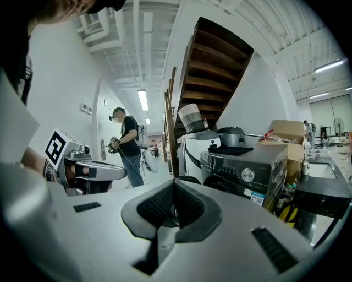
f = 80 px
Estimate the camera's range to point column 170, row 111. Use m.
Maybe 2.10 metres.
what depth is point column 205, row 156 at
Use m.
0.67 metres from the camera.
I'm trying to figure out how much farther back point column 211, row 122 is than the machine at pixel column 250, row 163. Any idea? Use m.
Point column 211, row 122 is farther by 1.99 metres.
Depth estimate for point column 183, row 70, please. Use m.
It's 1.10 metres away.
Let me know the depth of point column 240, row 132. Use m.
That's 1.33 metres.
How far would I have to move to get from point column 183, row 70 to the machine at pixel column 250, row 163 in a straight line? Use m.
About 1.47 metres, straight-line.
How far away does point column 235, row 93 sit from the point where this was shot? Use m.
That's 1.49 metres.
